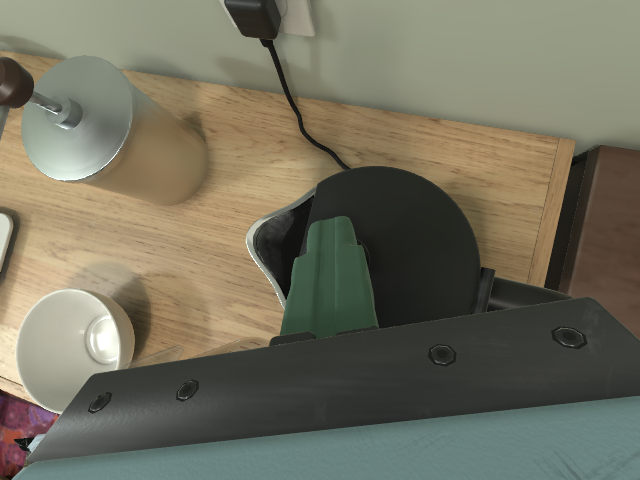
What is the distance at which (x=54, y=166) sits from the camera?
303 mm

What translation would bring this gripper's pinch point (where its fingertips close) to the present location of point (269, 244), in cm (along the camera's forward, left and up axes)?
(5.8, 4.1, -0.5)

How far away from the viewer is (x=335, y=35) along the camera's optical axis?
11.59 inches

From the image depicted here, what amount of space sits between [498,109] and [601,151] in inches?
5.24

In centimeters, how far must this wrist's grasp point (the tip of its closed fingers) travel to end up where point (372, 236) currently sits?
3.1

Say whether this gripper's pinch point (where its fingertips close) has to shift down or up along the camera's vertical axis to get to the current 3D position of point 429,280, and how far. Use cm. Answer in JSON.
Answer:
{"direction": "down", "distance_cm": 2.4}

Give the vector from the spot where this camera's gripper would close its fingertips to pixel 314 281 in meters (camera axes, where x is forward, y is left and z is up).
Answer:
(-0.046, 0.009, -0.016)

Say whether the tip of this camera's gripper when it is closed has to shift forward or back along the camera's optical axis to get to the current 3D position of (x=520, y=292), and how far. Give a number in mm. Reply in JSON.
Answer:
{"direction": "forward", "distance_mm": 22}

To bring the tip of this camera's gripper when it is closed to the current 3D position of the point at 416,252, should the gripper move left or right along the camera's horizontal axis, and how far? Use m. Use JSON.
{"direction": "right", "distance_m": 0.046}

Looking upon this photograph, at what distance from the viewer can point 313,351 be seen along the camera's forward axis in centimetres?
6.4

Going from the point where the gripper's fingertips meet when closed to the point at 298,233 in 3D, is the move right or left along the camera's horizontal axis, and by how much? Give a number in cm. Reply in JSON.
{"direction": "left", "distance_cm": 2.5}

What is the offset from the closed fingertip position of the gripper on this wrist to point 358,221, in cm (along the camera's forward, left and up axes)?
(2.3, -1.5, 0.9)

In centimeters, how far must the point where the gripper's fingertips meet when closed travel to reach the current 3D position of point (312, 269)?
4.3

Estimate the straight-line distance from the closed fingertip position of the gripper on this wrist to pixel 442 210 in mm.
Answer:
65

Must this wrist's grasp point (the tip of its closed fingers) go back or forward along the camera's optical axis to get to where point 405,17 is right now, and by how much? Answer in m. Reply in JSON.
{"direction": "forward", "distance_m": 0.101}

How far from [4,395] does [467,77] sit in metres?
2.104

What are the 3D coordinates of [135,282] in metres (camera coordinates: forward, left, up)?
(0.447, 0.264, -0.061)

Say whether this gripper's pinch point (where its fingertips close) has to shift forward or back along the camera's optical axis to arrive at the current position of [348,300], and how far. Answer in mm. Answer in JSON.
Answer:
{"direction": "back", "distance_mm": 59}

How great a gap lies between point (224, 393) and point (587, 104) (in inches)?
15.82

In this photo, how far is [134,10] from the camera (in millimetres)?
333
